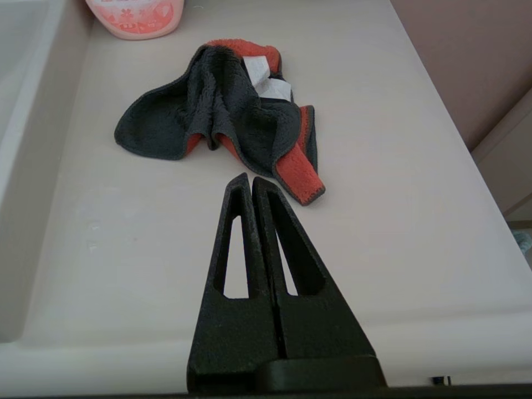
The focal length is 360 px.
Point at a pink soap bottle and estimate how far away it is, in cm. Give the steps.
Location: (137, 20)
Opposite edges: (99, 19), (179, 19)
Apparent span = 179 - 99 = 80 px
Physical span ≈ 8.5 cm
Depth = focal length * physical span / apparent span = 360 * 8.5 / 80 = 38.2 cm
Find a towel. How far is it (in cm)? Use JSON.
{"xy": [208, 106], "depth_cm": 31.1}
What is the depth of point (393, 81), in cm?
36.3
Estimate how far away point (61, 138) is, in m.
0.33
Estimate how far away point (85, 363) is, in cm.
23.9
